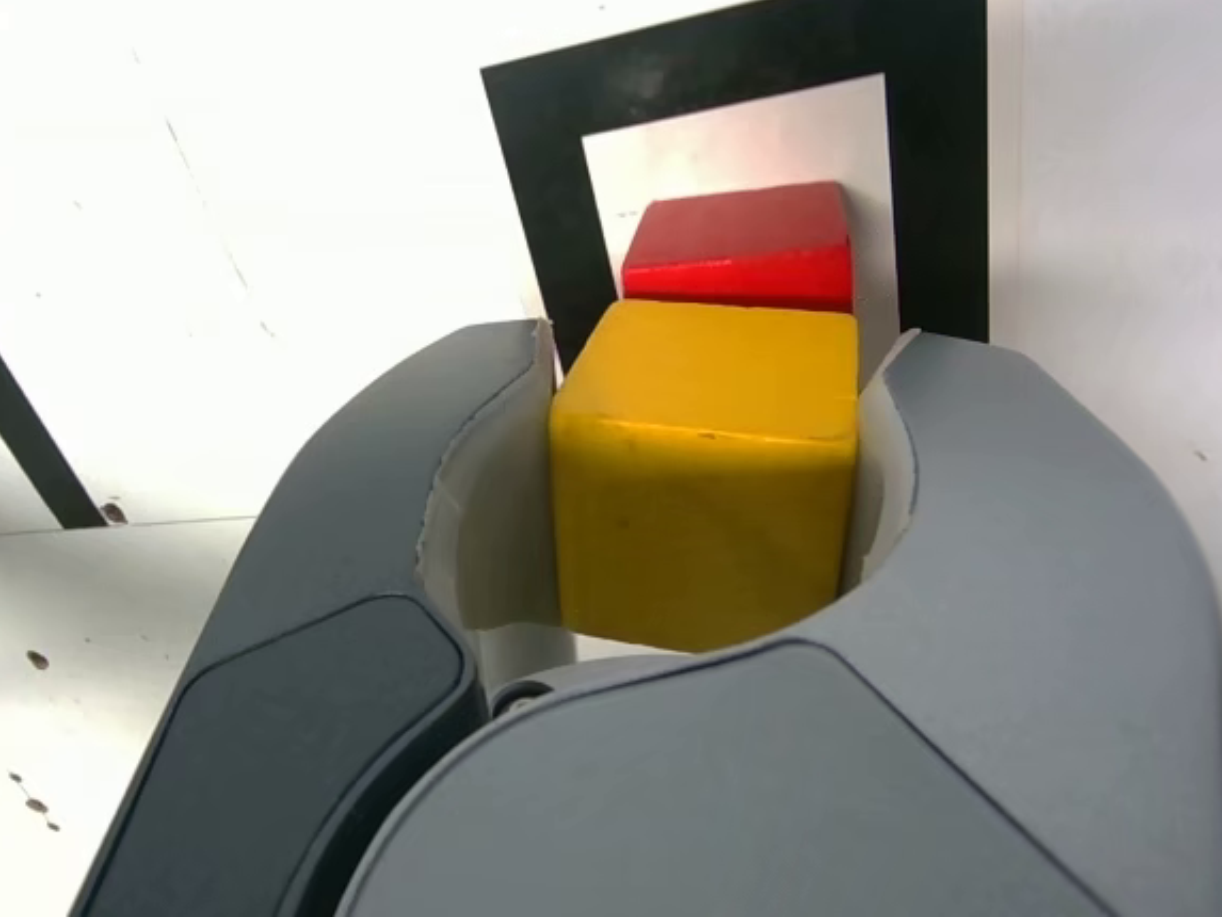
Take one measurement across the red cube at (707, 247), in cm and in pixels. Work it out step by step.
Actual size: about 3.9 cm
Edge pixels: (630, 247), (849, 247)
Size in pixels = 849 - 630 = 219 px
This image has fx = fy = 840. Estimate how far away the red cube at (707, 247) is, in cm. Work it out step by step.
Depth = focal length * actual size / size in pixels = 840 * 3.9 / 219 = 15.0 cm
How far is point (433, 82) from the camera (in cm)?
18.0
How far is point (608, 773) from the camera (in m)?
0.06
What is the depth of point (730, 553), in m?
0.11
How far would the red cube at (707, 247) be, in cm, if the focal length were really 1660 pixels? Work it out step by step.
Depth = focal length * actual size / size in pixels = 1660 * 3.9 / 219 = 29.6 cm
